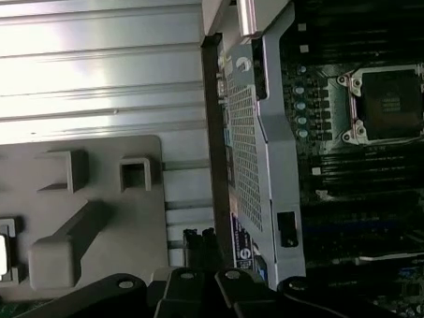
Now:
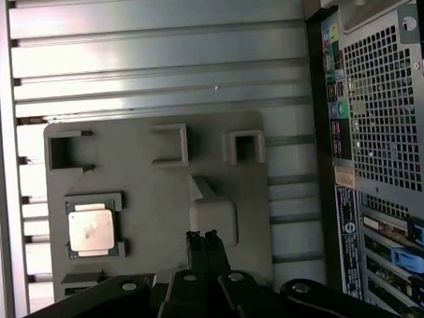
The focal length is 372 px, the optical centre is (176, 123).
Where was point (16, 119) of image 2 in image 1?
out of view
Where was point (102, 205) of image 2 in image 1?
out of view
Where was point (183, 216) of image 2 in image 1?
hidden
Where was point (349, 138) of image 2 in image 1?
[233, 167]
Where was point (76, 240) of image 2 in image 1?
out of view
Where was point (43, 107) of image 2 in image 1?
out of view
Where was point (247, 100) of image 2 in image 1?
[146, 124]
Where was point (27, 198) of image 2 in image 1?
out of view
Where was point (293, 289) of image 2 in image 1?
on the gripper
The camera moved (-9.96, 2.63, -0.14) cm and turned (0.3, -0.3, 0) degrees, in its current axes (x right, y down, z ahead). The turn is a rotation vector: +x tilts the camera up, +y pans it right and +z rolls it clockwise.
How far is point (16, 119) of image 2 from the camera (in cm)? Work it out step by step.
Match in image 1: out of view, so can't triangulate
Estimated depth ≈ 37.6 cm
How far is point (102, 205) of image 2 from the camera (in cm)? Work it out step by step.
Match in image 1: out of view, so can't triangulate
Estimated depth ≈ 35.3 cm
